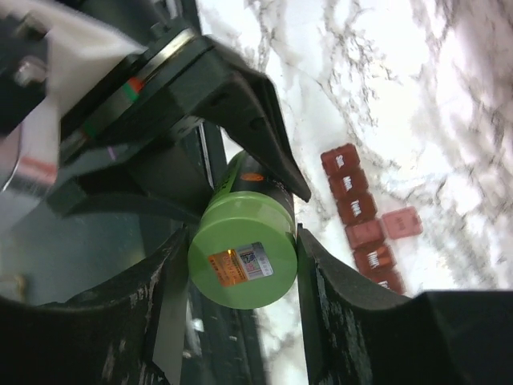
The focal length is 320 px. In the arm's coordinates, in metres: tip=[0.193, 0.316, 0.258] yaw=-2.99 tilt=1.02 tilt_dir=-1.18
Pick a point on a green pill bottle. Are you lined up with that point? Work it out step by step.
Green pill bottle: pixel (243, 258)
Where the gripper would land, going straight down: (245, 235)
Error right in the image ≈ 0.004 m
Error up in the image ≈ -0.010 m
Image right, in the arm's axes = (cos(yaw), sin(yaw)) = (cos(-2.99), sin(-2.99)) = (-0.989, -0.151)
Image up, in the arm's axes = (-sin(yaw), cos(yaw)) = (0.151, -0.989)
Move = error right × image right + error up × image up = 0.004 × (-0.989, -0.151) + (-0.010) × (0.151, -0.989) = (-0.005, 0.009) m
New position = tip + move = (0.193, 0.316) + (-0.005, 0.009) = (0.188, 0.325) m
Distance to move = √((-0.005)² + 0.009²) = 0.010 m
Lined up (within 0.02 m)? 0.010 < 0.02, so yes
